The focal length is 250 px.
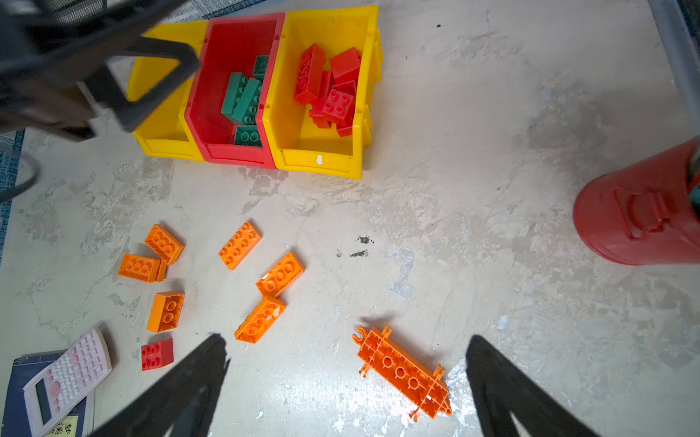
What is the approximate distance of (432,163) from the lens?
1.036ft

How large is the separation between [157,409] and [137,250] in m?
0.463

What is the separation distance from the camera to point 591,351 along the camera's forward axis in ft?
0.812

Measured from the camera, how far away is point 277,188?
365mm

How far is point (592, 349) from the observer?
0.248m

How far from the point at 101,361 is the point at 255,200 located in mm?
325

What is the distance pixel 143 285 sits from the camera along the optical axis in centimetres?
39.8

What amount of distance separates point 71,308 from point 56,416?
5.93 inches

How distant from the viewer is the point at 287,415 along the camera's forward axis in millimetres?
310

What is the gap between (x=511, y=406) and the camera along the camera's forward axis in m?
0.071

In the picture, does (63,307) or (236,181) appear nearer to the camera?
(236,181)

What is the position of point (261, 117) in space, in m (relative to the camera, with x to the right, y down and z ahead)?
(-0.100, -0.110, 0.293)

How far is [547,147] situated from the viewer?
0.287 metres

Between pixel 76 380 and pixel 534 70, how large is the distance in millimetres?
761

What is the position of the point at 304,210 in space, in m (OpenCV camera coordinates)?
(-0.059, -0.007, 0.349)

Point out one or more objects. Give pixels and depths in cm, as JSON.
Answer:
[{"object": "red bin", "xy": [234, 159], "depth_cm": 35.1}, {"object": "pink calculator", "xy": [67, 378], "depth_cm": 37.7}, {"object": "green bricks", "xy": [242, 98], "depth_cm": 36.2}, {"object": "tabletop", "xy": [454, 226], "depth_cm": 29.8}]

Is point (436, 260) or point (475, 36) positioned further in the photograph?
point (475, 36)

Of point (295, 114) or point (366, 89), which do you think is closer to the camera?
point (366, 89)
